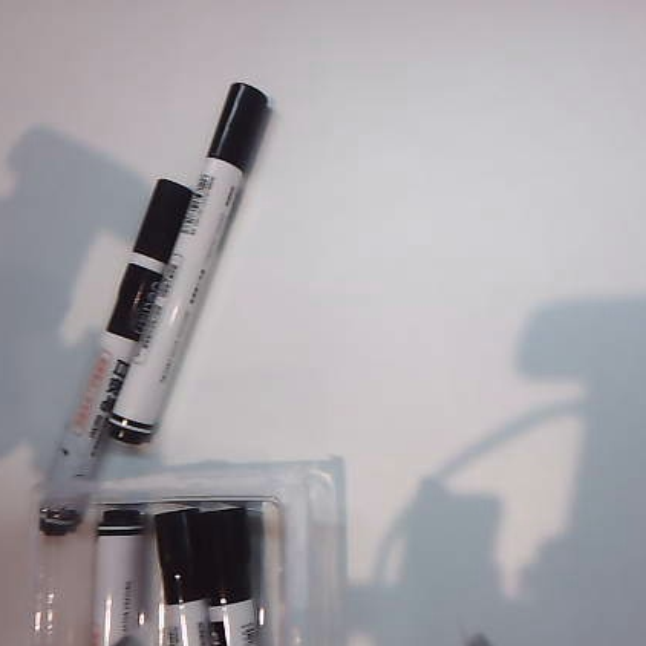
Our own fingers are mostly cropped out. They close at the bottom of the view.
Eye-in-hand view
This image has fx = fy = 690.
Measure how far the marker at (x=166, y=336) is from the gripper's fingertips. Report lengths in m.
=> 0.190 m
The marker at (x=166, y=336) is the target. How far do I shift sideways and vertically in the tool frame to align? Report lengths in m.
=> left: 0.071 m, down: 0.048 m
